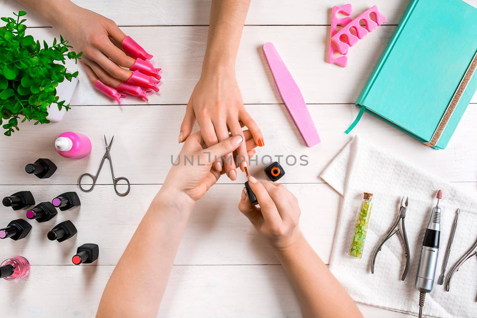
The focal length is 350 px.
Straight-line distance, the pink nail file at column 291, row 95 to the pink lotion bottle at column 73, row 145? Round it.
Answer: about 34 cm
What is the distance between the camera and the pink lotion bottle at column 73, row 145? Round it.
Answer: about 52 cm
Is the glass bottle with cork at column 361, row 226 out past 36 cm from the camera? Write 1 for yes and 0 for no.
Answer: 1
Work out how far the pink nail file at column 291, row 95 is from the camera's viewpoint. Round it.
Answer: about 56 cm
